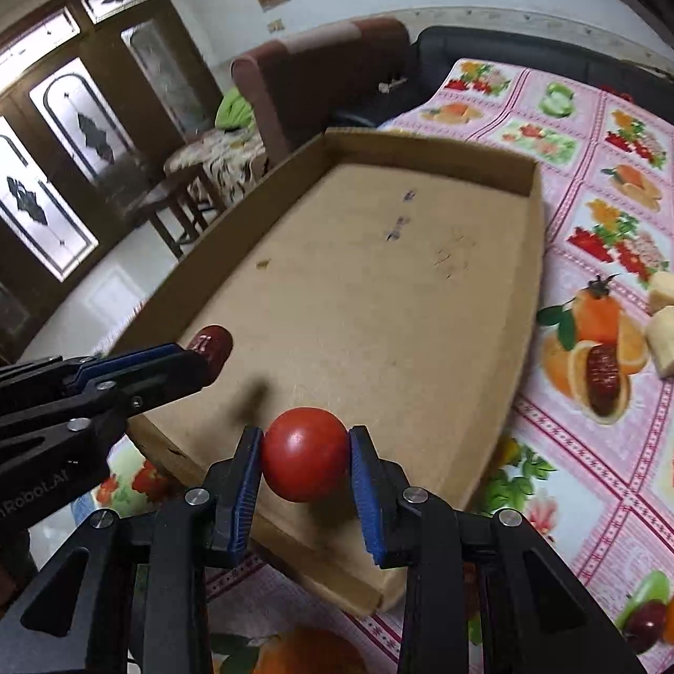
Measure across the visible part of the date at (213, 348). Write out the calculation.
Physical span ≈ 2.1 cm
Opposite edges: (200, 329), (224, 364)
Span in pixels = sqrt((224 - 200)^2 + (364 - 329)^2) = 42 px
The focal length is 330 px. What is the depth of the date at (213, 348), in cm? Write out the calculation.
Depth = focal length * physical span / span in pixels = 330 * 2.1 / 42 = 16.5 cm
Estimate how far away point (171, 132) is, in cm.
230.6
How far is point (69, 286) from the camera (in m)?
2.389
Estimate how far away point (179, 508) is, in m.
0.072
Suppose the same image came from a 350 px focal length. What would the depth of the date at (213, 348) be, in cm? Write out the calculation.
Depth = focal length * physical span / span in pixels = 350 * 2.1 / 42 = 17.5 cm
